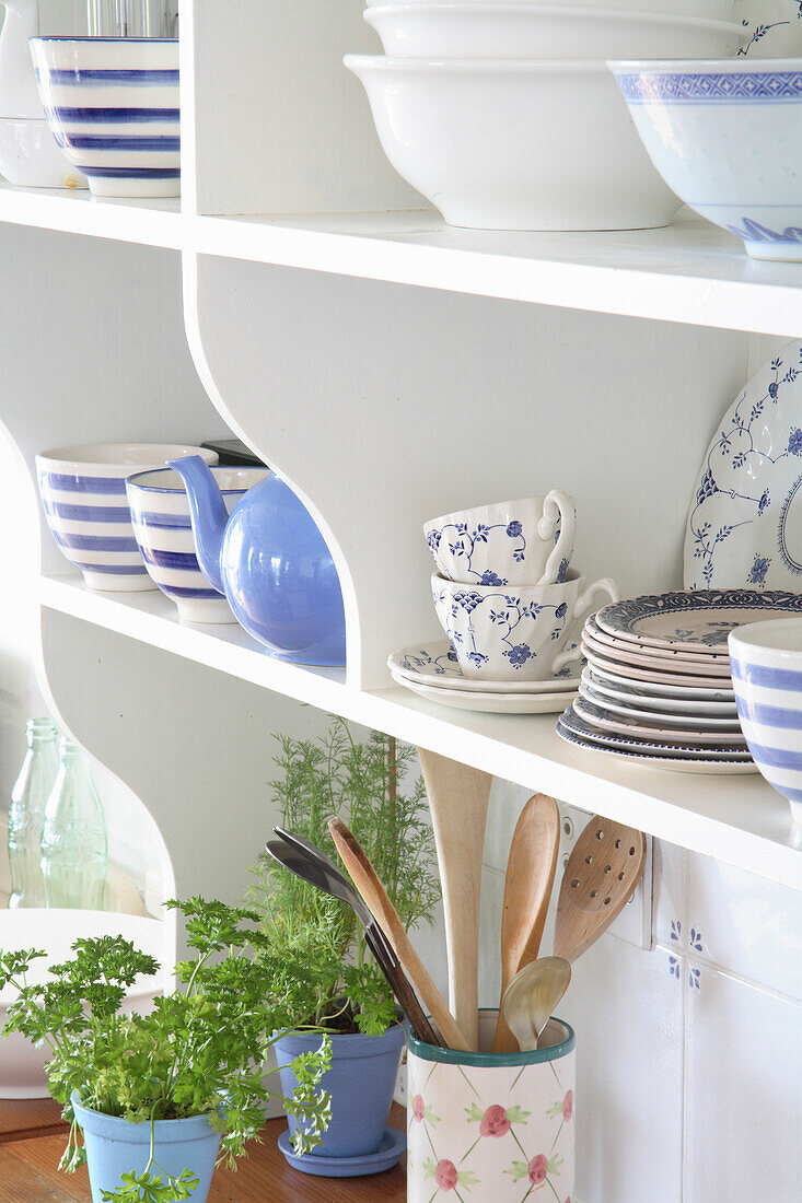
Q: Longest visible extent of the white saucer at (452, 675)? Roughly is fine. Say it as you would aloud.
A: thirteen centimetres
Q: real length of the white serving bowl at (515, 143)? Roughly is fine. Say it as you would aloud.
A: twenty-two centimetres
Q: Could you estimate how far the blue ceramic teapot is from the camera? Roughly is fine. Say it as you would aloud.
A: one hundred seventy-six centimetres
